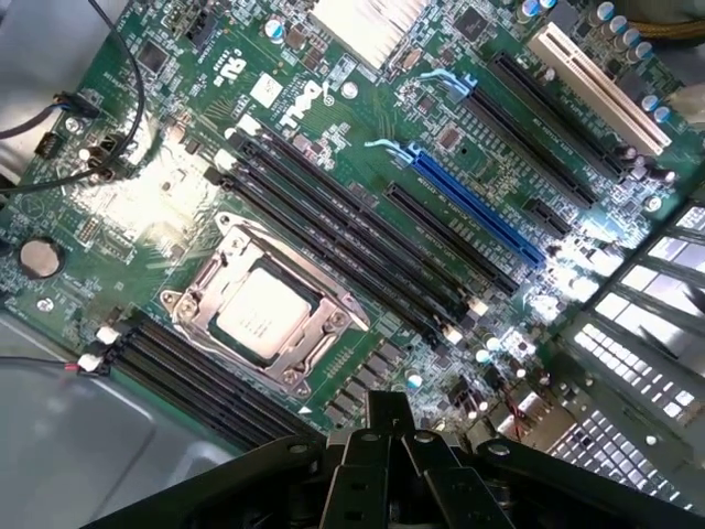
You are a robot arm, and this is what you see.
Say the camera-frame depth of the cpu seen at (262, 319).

0.237m

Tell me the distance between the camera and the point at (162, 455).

0.235m

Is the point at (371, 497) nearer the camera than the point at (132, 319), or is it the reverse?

The point at (371, 497)

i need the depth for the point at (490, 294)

0.242m

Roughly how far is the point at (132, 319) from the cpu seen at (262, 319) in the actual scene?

0.070m

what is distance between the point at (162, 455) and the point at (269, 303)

0.102m

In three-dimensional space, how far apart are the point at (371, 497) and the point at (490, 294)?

0.181m

